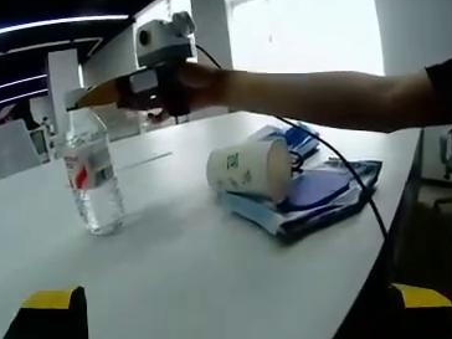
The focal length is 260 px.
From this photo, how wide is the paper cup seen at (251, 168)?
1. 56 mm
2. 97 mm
1
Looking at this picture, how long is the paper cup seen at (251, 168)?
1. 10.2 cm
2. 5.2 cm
1
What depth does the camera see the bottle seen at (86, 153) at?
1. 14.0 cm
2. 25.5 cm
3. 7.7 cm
2
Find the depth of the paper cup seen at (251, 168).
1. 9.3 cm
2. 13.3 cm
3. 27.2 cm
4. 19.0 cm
3
